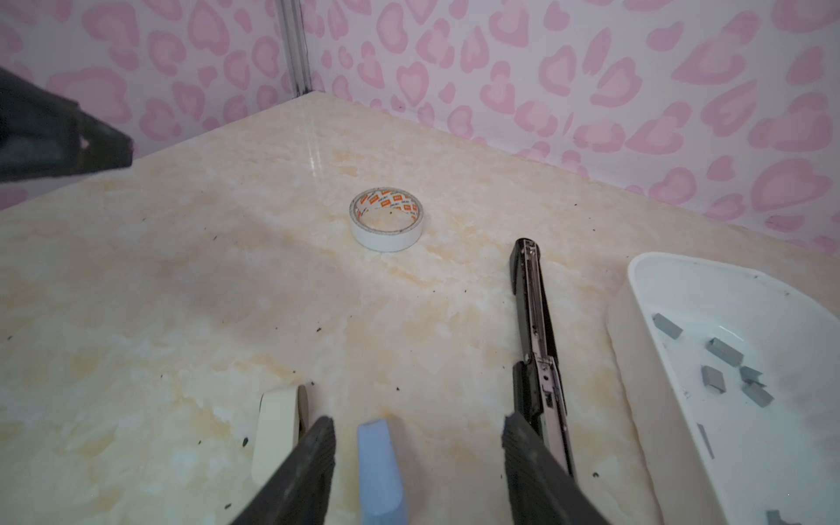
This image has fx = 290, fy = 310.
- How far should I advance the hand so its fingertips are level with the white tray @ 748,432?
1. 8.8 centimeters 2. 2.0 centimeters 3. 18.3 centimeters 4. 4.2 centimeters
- 1. 8.8 centimeters
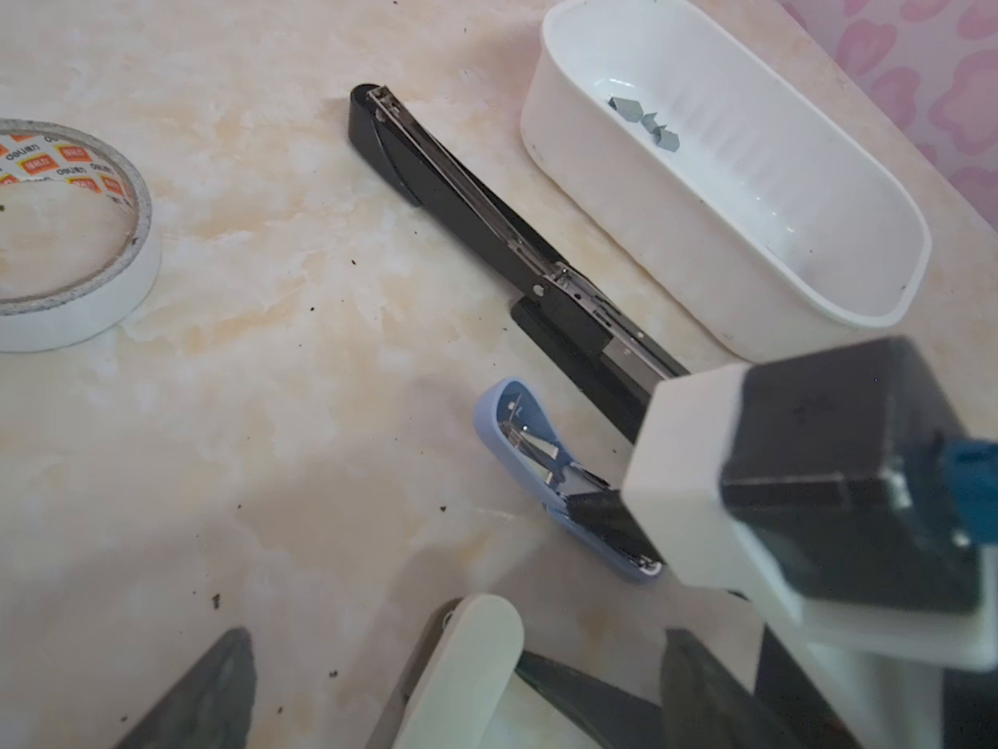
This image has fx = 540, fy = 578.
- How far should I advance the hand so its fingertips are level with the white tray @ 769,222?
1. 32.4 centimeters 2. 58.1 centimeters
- 1. 32.4 centimeters
